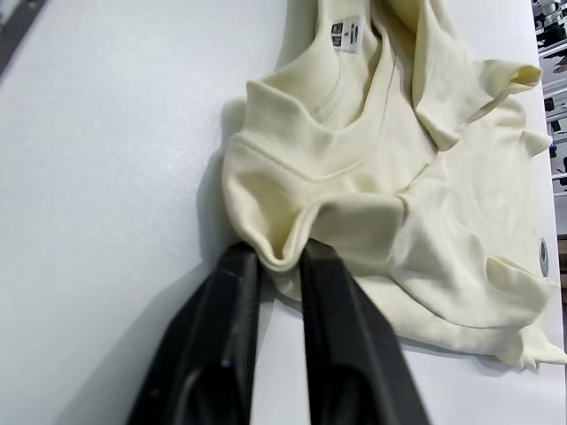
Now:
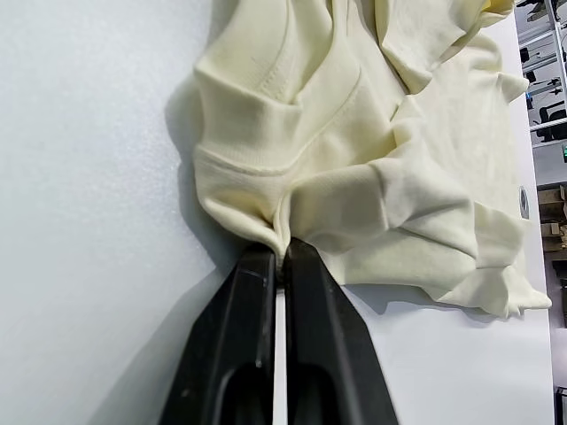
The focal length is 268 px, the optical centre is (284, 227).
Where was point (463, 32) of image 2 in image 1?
[492, 98]
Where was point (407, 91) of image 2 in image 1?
[436, 149]
